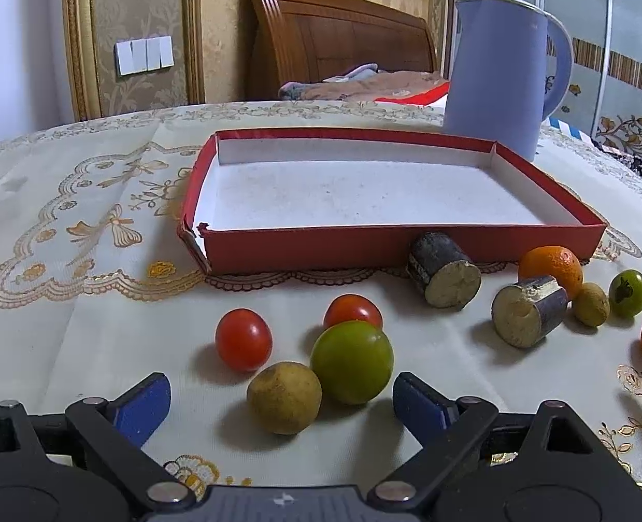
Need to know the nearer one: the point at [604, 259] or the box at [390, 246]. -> The box at [390, 246], it seems.
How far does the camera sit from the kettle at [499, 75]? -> Depth: 434 mm.
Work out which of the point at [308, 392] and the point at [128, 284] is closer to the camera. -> The point at [308, 392] sits closer.
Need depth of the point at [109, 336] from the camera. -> Roughly 170 mm.
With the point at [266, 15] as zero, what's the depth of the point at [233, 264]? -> -849 mm.
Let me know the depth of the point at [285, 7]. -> The camera is 1138 mm from the point at [285, 7].
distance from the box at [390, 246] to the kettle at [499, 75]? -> ~378 mm
